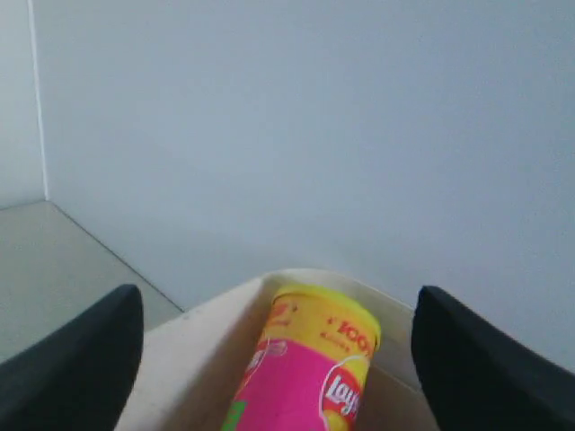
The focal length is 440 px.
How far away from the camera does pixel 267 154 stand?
341 millimetres

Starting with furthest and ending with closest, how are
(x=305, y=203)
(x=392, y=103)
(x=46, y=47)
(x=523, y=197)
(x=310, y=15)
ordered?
(x=46, y=47), (x=305, y=203), (x=310, y=15), (x=392, y=103), (x=523, y=197)

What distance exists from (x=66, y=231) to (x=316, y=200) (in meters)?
0.41

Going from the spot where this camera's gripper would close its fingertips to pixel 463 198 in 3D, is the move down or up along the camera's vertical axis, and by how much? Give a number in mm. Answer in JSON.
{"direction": "up", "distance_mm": 31}

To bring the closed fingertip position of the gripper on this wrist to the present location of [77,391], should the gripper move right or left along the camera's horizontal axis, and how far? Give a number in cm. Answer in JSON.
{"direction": "left", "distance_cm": 3.2}

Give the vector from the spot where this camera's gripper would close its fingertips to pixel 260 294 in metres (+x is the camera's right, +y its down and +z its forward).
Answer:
(-0.016, 0.032, 0.171)

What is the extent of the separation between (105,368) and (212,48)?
322 millimetres

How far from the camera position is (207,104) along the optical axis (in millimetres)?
380

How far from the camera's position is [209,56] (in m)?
0.37

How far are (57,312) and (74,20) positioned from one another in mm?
323

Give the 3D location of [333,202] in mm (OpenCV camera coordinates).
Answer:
(33, 4, 305)

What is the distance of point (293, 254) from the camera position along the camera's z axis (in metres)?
0.34

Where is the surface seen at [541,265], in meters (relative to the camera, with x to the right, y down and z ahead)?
(0.128, 0.034, 0.224)

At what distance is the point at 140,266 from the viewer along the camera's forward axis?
50.8 cm

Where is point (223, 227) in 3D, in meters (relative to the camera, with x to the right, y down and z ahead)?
(-0.056, 0.028, 0.393)

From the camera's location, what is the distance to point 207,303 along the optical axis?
261mm

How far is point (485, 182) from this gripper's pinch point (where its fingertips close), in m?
0.16

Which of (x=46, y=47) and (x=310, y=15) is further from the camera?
(x=46, y=47)

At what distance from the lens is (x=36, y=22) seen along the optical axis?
1.896ft

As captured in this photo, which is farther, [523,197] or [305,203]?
[305,203]

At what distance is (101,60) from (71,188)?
19.5 cm

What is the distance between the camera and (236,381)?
0.30 metres

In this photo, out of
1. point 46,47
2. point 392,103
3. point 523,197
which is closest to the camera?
point 523,197

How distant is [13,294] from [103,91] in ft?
0.76

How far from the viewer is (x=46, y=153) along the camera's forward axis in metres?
0.63

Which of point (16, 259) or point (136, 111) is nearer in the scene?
point (136, 111)

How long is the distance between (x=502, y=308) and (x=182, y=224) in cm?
29.4
